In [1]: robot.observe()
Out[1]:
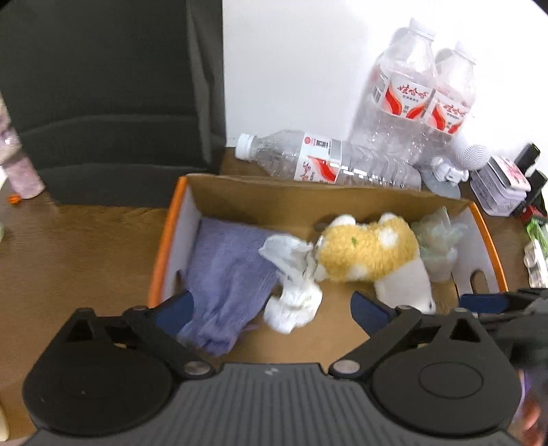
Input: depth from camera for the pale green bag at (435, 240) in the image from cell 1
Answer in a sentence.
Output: The picture puts the pale green bag at (435, 240) in the image from cell 1 at a depth of 229 millimetres.
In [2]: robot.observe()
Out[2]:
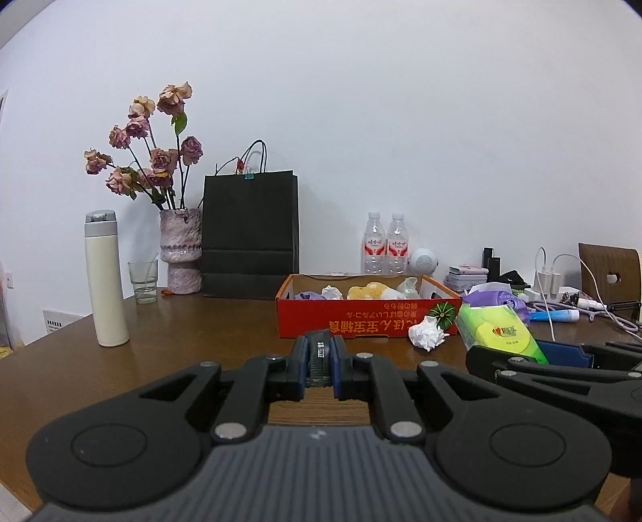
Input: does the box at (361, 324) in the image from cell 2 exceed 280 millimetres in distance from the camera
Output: Yes
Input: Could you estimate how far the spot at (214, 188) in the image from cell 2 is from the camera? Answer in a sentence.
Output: In camera coordinates, the spot at (214, 188) in the image from cell 2 has a depth of 737 millimetres.
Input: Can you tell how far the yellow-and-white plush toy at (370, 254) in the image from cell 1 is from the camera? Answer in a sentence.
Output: The camera sees the yellow-and-white plush toy at (370, 254) in the image from cell 1 at a depth of 211 millimetres.
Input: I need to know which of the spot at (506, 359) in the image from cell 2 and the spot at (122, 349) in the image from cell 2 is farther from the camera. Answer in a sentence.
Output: From the camera's viewpoint, the farther of the spot at (506, 359) in the image from cell 2 and the spot at (122, 349) in the image from cell 2 is the spot at (122, 349) in the image from cell 2.
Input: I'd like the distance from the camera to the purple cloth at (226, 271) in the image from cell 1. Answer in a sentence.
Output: Looking through the camera, the purple cloth at (226, 271) in the image from cell 1 is about 204 millimetres away.
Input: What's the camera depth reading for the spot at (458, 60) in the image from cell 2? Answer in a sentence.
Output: The picture puts the spot at (458, 60) in the image from cell 2 at a depth of 732 millimetres.
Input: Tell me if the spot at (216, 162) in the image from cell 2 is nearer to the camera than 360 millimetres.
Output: No
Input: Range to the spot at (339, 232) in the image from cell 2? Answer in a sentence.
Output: The spot at (339, 232) in the image from cell 2 has a depth from the camera of 847 millimetres.
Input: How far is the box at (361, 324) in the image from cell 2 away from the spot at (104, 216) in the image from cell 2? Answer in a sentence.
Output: As the crow flies, the box at (361, 324) in the image from cell 2 to the spot at (104, 216) in the image from cell 2 is 464 millimetres.
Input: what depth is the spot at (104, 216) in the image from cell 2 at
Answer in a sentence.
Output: From the look of it, the spot at (104, 216) in the image from cell 2 is 381 millimetres from the camera.
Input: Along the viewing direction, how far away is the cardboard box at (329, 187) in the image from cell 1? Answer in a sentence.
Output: The distance from the camera to the cardboard box at (329, 187) in the image from cell 1 is 228 millimetres.
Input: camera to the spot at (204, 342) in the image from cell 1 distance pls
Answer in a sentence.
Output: The distance between the lens and the spot at (204, 342) in the image from cell 1 is 175 millimetres.
